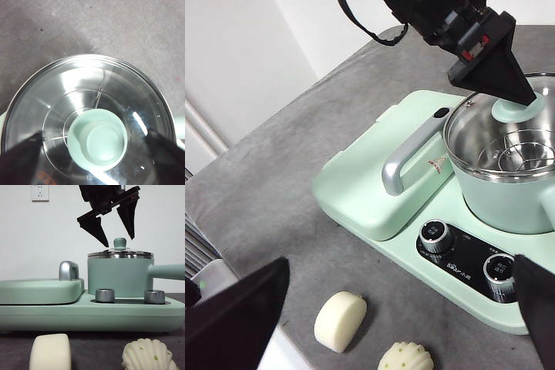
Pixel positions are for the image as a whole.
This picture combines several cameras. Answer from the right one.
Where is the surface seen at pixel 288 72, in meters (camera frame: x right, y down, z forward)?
(-0.352, -0.493, 1.557)

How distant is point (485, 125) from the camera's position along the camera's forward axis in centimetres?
37.0

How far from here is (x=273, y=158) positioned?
0.782m

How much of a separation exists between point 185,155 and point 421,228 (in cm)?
133.1

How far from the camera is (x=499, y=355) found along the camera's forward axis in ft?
1.094

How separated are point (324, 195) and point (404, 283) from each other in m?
0.159

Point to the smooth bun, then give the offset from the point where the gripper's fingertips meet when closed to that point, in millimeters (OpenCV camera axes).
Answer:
[339, 321], offset (-45, 122, 270)

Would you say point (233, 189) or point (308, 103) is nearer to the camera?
point (233, 189)

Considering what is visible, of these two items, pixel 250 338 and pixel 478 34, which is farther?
pixel 478 34

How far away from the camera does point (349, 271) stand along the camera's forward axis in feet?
1.583

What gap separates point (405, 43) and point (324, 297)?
72.7cm

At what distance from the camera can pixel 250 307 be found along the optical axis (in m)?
0.100

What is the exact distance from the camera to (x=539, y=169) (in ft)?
0.950

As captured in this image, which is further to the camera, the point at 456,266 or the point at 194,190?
the point at 194,190

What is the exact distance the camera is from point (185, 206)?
78.2cm

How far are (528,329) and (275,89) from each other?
5.204 ft

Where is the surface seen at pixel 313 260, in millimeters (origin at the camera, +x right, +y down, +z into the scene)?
(-83, 112, 523)

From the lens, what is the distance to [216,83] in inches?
55.95
